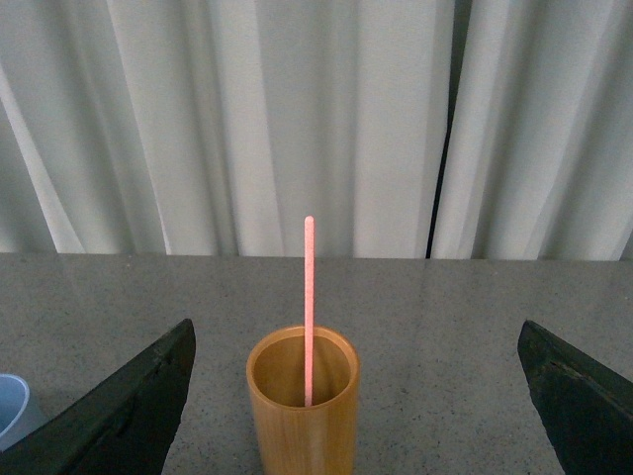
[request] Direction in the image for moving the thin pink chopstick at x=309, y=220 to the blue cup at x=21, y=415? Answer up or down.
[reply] down
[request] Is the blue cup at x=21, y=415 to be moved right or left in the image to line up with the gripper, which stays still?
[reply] right
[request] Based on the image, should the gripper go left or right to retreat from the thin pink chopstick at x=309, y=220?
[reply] right
